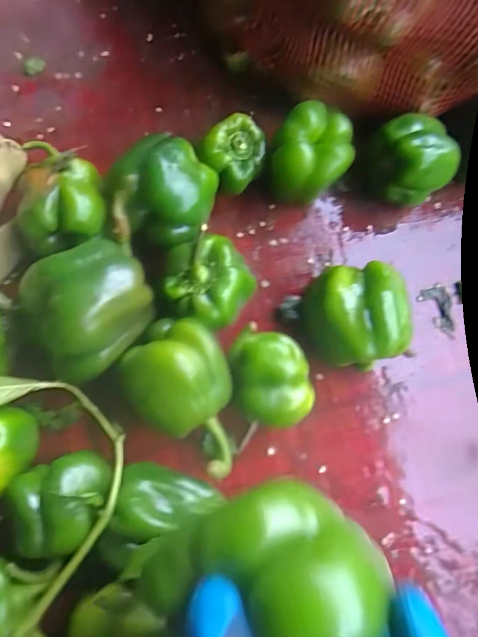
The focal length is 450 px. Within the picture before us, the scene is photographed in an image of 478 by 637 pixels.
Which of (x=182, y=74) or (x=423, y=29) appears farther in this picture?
(x=182, y=74)

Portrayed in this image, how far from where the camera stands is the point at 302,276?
1.516 ft

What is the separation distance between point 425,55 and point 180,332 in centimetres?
33.5

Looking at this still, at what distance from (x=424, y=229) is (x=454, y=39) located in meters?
0.173

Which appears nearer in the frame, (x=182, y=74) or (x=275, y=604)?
(x=275, y=604)

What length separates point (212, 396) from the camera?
34.8 centimetres

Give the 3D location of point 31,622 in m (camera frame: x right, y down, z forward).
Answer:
(-0.126, 0.184, 0.275)

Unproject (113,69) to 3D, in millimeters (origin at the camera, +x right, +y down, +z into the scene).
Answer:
(-130, -258, 471)

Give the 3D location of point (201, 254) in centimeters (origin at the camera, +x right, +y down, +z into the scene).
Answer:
(-2.9, -5.0, 35.6)

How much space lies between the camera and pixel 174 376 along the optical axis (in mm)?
334

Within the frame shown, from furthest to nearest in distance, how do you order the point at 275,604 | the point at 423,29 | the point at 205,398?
the point at 423,29 > the point at 205,398 > the point at 275,604

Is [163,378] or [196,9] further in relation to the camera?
[196,9]

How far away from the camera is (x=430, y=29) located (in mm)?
392

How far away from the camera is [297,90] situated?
445 mm

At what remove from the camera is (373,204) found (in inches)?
18.70

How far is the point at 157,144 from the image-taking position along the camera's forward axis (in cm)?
36.7

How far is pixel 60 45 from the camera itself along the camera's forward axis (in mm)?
491

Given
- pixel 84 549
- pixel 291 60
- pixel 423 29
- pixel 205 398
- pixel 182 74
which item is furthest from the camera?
pixel 182 74

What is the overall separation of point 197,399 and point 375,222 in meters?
0.274

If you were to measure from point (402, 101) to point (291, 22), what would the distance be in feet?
0.429

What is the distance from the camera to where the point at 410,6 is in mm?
378

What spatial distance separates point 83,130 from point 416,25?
33.3cm

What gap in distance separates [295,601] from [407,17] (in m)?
0.437
